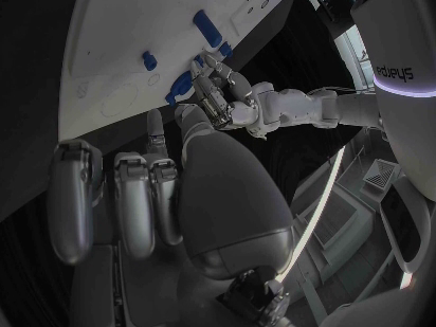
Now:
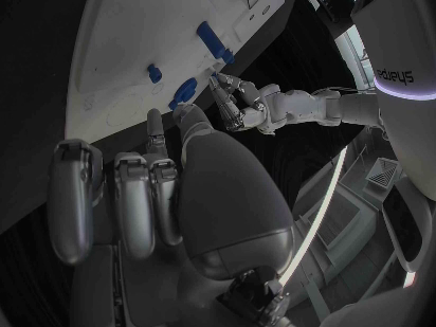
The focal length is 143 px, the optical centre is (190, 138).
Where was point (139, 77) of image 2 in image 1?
[134, 65]
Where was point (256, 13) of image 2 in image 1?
[255, 6]
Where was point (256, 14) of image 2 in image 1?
[255, 7]
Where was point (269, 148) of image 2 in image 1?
[266, 146]
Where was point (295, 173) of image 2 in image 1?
[293, 171]
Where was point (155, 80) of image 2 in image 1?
[149, 68]
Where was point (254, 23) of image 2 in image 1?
[253, 17]
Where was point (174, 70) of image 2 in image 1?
[169, 59]
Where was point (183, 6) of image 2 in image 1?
out of view
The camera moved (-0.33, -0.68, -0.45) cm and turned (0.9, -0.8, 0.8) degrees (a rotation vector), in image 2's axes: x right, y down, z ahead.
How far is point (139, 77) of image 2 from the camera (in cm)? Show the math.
Same point in image 1: (134, 65)
Lens distortion: too large to triangulate
Depth ≈ 14.3 cm
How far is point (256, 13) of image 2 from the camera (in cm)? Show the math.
Same point in image 1: (255, 6)
Lens distortion: too large to triangulate
Depth ≈ 22.0 cm
